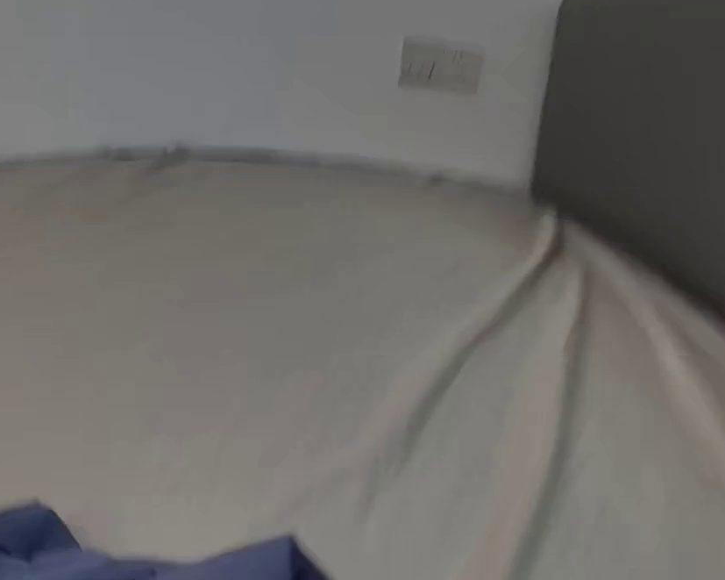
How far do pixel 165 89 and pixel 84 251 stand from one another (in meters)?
0.660

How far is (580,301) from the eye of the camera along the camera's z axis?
0.494 metres

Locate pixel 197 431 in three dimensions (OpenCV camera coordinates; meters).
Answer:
(-0.092, 0.077, 0.260)

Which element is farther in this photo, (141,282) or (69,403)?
(141,282)

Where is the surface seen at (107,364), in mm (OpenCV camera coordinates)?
(-173, 45, 307)

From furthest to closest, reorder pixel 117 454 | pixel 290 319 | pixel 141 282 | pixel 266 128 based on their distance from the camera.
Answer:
1. pixel 266 128
2. pixel 141 282
3. pixel 290 319
4. pixel 117 454

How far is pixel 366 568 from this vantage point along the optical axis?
19.2 centimetres

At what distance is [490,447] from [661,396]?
184mm

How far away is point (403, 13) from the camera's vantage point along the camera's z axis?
99.0 centimetres

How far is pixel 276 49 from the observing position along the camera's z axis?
99.5 centimetres

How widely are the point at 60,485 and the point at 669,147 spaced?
0.787 m

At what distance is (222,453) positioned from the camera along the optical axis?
0.246 meters

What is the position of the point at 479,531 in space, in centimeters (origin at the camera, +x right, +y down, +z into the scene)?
(6.0, 11.3, 21.7)

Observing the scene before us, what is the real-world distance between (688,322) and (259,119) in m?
0.899

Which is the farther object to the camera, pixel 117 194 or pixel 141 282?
pixel 117 194

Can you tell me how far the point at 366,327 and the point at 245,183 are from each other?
18.49 inches

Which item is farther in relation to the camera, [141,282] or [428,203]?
[428,203]

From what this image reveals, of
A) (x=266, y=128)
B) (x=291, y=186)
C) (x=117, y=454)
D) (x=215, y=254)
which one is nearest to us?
(x=117, y=454)

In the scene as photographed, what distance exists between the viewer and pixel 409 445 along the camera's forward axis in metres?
0.269

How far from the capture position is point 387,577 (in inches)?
7.41

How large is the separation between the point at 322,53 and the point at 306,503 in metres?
1.000

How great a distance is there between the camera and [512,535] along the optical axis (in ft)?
0.709

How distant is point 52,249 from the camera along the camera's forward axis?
488 millimetres
